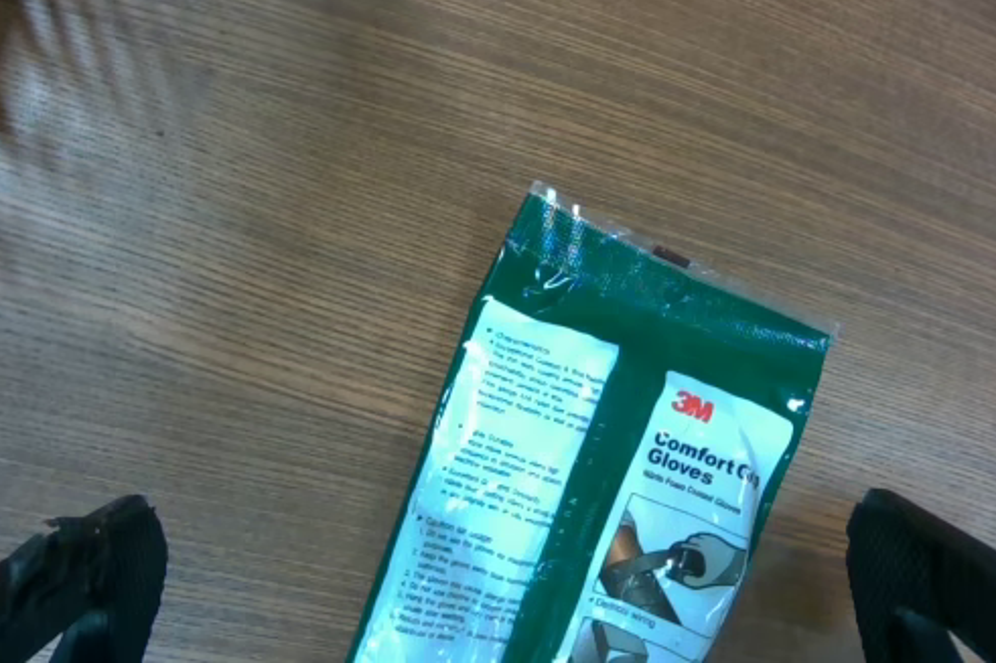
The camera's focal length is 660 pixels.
Input: Along the approach axis, how far is the packet located at (619, 418) ahead of the jaws, in centimetres?
Output: 12.3
Input: The packet located at (619, 418) left of the gripper? (yes/no)
Output: No.
